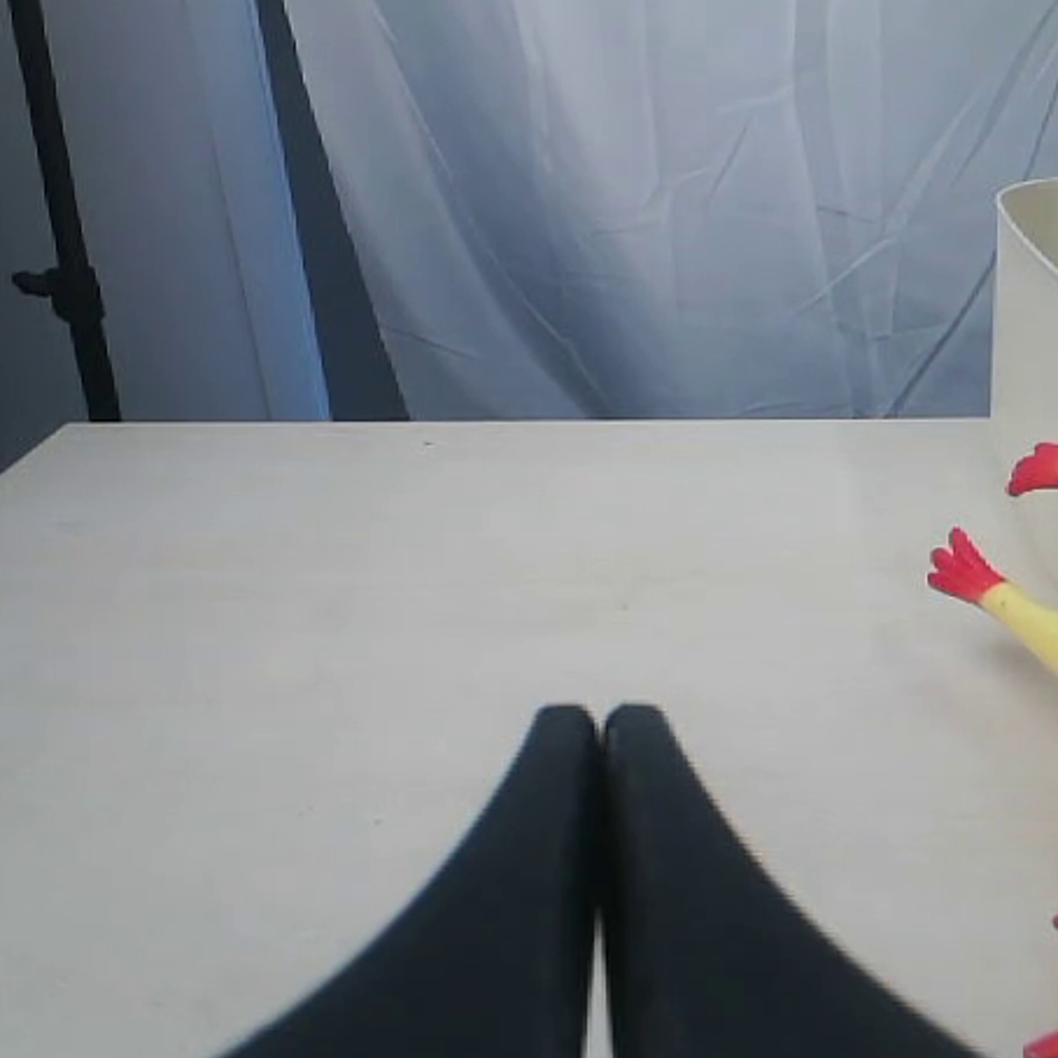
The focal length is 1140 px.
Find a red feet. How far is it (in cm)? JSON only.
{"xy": [963, 576], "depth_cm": 44.8}
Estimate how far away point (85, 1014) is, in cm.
33.9
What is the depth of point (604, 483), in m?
0.629
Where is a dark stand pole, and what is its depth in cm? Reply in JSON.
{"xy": [73, 292], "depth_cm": 80.5}
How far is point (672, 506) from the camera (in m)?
0.602
